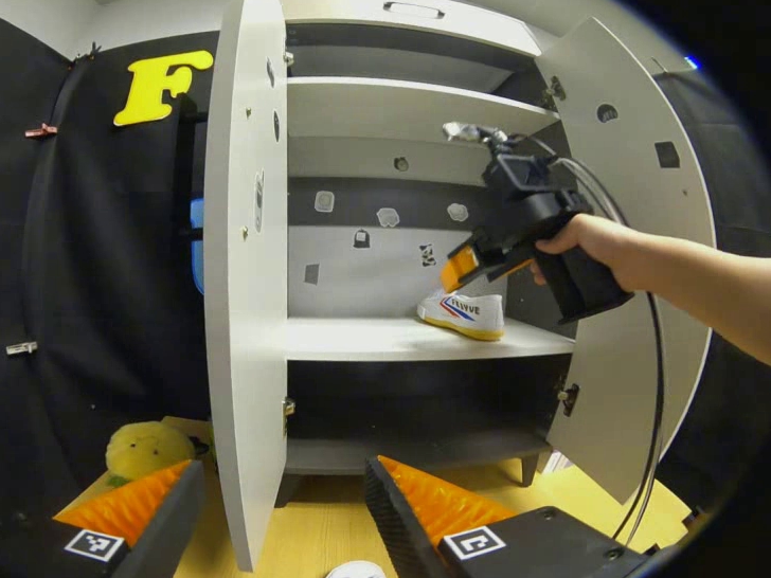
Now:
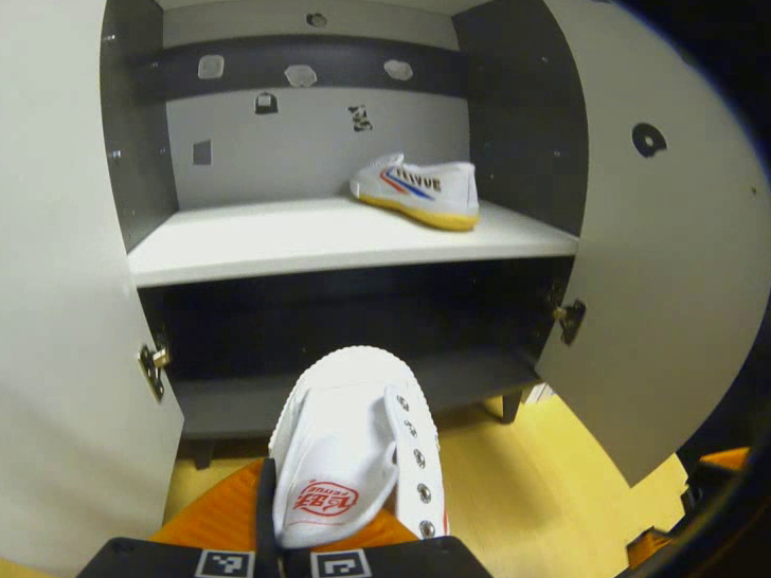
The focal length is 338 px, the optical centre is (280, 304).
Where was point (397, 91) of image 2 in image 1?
[456, 231]
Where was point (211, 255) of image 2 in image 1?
[335, 347]
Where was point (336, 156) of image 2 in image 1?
[408, 286]
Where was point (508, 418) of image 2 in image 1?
[527, 483]
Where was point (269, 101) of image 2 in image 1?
[364, 237]
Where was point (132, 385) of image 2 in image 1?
[274, 422]
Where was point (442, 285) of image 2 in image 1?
[479, 386]
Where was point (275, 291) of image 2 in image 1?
[351, 385]
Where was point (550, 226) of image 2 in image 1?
[555, 334]
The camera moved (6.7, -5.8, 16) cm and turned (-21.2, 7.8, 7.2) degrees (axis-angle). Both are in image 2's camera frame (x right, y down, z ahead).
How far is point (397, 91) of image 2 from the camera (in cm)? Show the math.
Same point in image 1: (456, 231)
Lens distortion: too large to triangulate
Estimated depth ≈ 41.5 cm
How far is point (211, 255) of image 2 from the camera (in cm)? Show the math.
Same point in image 1: (335, 347)
Lens distortion: small
Corrected for the turn = (335, 347) rotated by (21.2, -7.8, -7.2) degrees = (286, 216)
Shift in x = 286 − 211 = 75 px
Pixels from centre = 286 − 280 = 6 px
Depth = (focal length × move right − pixels from centre × move ahead) ÷ shift = (338 × 6.7 − 6 × 16) ÷ 75 = (2264.6 − 96) ÷ 75 = 2168.6 ÷ 75 = 28.9 cm
